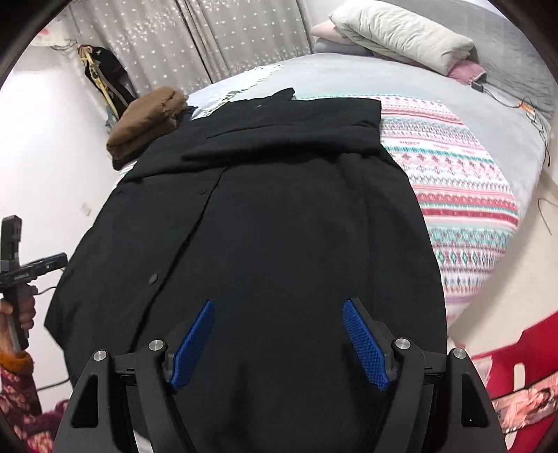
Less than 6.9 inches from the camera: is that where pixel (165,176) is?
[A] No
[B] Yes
A
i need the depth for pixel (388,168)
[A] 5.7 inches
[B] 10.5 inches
B
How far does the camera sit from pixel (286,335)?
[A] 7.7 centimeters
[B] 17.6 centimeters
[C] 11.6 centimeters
B
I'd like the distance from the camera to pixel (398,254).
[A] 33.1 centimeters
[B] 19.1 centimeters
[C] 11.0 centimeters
B
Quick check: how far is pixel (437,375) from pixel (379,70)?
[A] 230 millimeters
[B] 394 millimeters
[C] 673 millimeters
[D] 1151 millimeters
D
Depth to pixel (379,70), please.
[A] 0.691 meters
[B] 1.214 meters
A
